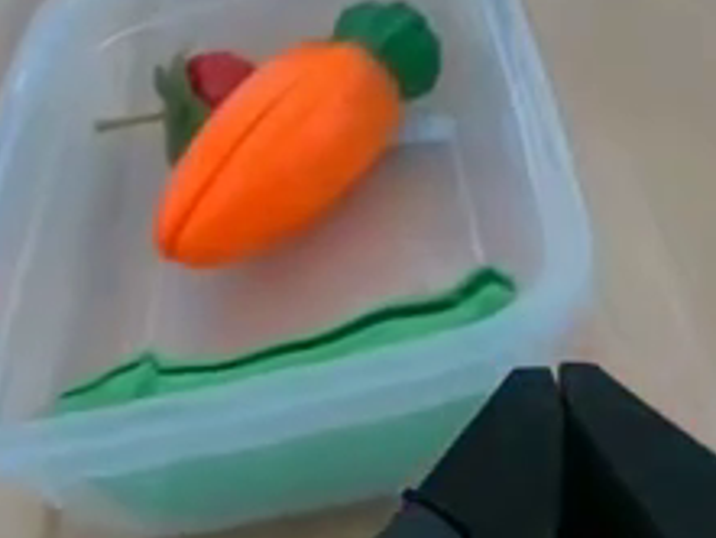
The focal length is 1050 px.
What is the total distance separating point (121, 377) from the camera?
0.21 meters

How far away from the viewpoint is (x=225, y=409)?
0.18 meters

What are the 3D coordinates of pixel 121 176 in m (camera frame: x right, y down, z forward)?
(-0.062, -0.025, 0.285)

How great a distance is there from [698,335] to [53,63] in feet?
0.55

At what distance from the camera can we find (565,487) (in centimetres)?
8.3

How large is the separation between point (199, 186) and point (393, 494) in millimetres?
87

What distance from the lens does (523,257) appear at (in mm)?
240

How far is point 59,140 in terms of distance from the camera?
258 mm

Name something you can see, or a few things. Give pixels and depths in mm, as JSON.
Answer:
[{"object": "orange carrot", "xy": [273, 153], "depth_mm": 248}, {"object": "red berry", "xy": [218, 76], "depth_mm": 276}]

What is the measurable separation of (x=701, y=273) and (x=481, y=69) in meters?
0.10

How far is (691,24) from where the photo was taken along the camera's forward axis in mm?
292

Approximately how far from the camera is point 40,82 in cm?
25.7

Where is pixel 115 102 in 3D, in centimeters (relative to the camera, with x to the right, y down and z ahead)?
(-6.5, -4.5, 29.0)

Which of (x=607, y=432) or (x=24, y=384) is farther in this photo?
(x=24, y=384)

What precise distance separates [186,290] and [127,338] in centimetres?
1.9

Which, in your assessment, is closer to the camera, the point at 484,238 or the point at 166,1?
the point at 484,238

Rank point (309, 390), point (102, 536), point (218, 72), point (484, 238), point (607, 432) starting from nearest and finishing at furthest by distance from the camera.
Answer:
point (607, 432)
point (309, 390)
point (102, 536)
point (484, 238)
point (218, 72)

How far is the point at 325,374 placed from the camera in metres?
0.19
